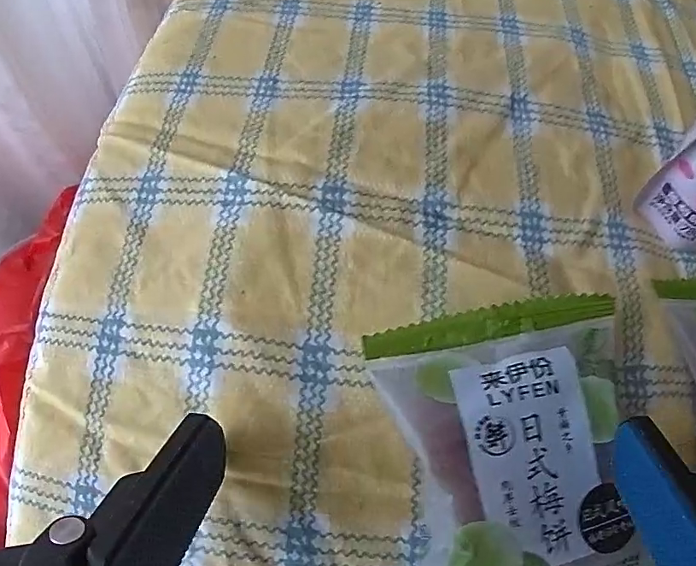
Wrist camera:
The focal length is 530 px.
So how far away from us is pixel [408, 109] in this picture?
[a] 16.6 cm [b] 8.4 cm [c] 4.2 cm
a
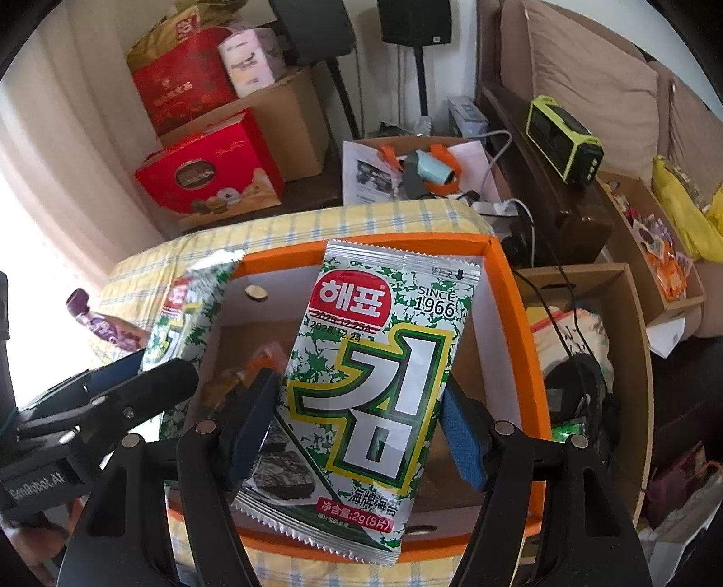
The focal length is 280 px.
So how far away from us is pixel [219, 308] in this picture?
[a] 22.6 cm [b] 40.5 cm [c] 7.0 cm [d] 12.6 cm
d
